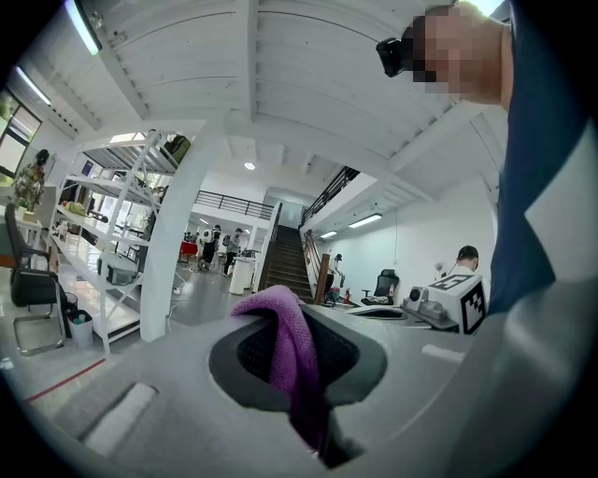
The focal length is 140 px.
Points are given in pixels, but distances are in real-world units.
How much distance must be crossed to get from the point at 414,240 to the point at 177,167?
3.92 metres

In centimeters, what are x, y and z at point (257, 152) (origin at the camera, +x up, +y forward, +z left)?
(409.7, 611.1, 200.4)

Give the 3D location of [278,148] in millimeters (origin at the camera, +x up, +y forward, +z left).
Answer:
(3988, 5747, 896)

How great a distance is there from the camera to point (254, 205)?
6.95 m

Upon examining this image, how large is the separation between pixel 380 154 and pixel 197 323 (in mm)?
3181

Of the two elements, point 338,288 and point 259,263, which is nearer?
point 259,263

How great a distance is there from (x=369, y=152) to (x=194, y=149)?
220.4 cm

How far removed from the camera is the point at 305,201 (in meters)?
7.63

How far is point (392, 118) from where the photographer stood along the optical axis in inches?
43.85

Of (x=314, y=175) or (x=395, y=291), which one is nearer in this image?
(x=395, y=291)

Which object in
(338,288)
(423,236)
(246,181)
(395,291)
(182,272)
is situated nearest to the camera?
(423,236)

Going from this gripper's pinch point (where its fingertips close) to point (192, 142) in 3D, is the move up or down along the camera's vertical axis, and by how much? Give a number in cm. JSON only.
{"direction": "up", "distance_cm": 113.6}

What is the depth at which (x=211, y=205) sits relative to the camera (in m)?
6.50

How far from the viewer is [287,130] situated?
1489 millimetres

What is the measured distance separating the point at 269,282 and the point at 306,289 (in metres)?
0.97

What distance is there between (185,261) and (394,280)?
6.20 metres

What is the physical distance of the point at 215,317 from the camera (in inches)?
58.52

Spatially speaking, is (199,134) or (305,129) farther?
(305,129)

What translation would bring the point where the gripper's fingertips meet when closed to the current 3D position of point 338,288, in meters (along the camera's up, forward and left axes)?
(-1.458, 3.738, -1.146)

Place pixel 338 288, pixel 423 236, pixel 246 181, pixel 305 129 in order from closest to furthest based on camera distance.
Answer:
pixel 305 129
pixel 423 236
pixel 338 288
pixel 246 181

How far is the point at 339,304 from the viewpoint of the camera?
344.5cm

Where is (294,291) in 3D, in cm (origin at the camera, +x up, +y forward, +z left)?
(-139.2, 341.7, 9.9)

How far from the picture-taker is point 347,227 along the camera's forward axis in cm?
504.6

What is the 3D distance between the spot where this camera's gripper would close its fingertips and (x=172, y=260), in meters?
1.67

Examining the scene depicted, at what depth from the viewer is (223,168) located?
6626mm

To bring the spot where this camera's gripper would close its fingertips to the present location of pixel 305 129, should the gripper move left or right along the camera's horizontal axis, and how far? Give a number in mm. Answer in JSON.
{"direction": "right", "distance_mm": 72}

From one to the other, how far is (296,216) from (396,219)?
17.246ft
